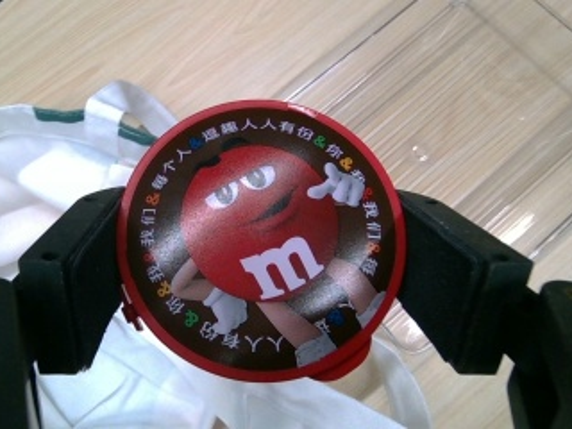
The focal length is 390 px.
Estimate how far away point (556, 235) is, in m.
0.29
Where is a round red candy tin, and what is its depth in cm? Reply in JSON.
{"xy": [260, 222], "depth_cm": 8.8}
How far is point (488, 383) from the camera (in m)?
0.27
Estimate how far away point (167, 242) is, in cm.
8.8
